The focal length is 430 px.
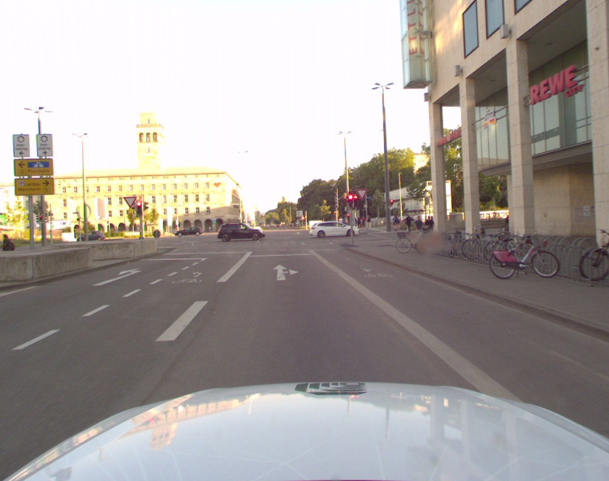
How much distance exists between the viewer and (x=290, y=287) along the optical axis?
1035 centimetres

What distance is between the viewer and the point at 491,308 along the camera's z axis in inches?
287

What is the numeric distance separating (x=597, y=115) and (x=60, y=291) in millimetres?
16817

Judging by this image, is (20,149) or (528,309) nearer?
(528,309)

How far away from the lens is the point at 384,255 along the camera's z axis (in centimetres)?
1826

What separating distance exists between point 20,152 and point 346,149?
5167 cm

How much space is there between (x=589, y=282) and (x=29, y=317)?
1095cm

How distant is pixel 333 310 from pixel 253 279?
507 centimetres

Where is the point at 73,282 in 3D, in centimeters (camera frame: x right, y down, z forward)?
(-658, 115, 1273)

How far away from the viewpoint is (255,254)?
2273 centimetres

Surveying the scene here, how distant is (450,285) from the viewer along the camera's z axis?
399 inches

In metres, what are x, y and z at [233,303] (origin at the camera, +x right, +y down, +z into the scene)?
(-1.37, 1.21, 8.56)

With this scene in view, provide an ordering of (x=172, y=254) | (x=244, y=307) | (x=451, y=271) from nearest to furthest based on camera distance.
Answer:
1. (x=244, y=307)
2. (x=451, y=271)
3. (x=172, y=254)

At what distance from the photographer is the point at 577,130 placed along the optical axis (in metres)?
19.2

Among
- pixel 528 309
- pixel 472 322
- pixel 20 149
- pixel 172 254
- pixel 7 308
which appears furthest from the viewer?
pixel 172 254

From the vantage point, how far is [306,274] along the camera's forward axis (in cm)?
1308

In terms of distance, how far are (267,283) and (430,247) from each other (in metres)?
10.5

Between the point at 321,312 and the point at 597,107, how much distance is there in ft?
41.4

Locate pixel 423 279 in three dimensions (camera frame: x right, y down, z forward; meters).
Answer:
(3.13, 1.00, 11.20)

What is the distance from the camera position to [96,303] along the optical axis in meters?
9.19

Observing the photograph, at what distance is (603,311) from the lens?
20.4 ft

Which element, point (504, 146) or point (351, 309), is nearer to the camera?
point (351, 309)

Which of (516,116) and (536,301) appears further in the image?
(516,116)
